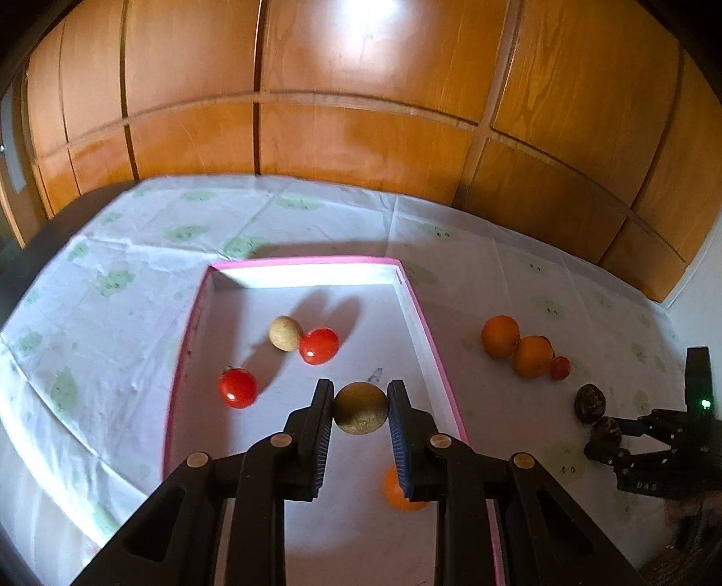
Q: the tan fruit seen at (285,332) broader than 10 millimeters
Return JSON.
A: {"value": true}
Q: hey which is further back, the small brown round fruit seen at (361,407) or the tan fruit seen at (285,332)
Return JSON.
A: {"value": "tan fruit"}
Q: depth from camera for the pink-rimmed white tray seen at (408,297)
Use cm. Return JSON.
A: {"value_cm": 24.0}
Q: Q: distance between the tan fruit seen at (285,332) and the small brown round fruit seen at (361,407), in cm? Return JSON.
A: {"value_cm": 10.9}
